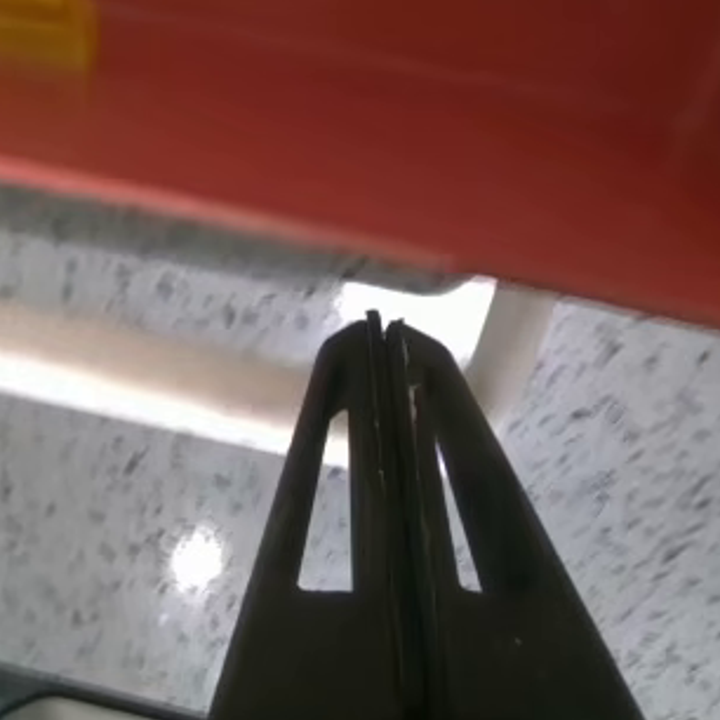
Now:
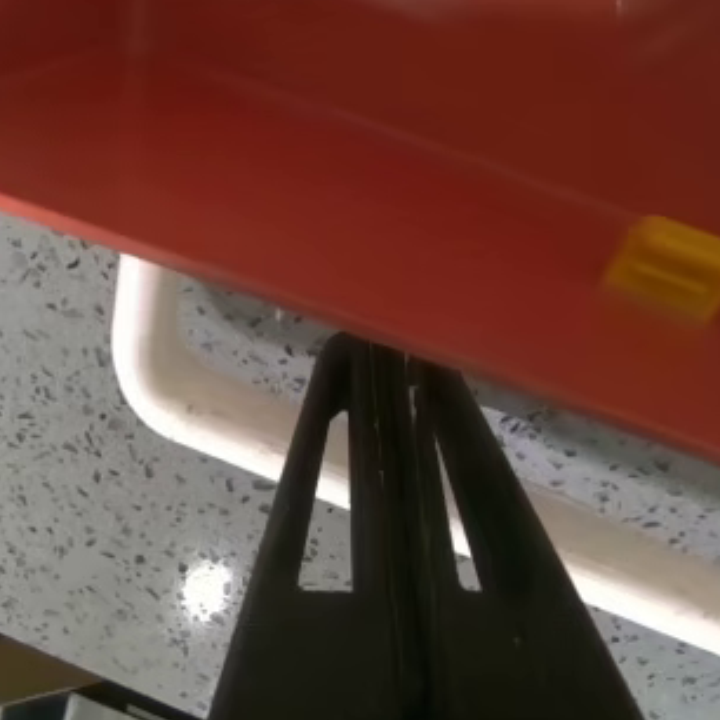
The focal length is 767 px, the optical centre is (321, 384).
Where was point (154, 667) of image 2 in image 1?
out of view
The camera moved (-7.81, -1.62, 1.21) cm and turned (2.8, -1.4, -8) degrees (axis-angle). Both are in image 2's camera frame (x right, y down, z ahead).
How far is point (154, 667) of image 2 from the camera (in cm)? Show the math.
Match in image 1: out of view, so can't triangulate
Depth by eye ≈ 22.3 cm
